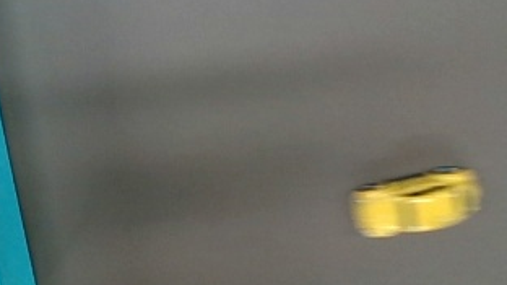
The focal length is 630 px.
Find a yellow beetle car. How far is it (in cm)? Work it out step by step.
Location: (436, 199)
Endpoints: (352, 218), (480, 188)
Size in the image = sqrt((480 - 352)**2 + (218 - 188)**2) = 131 px
Real size ~ 12.1 cm
Distance = focal length * real size / size in the image = 630 * 12.1 / 131 = 58.2 cm
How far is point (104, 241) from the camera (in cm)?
58.4
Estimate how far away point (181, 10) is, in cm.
53.2
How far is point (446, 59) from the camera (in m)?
0.549
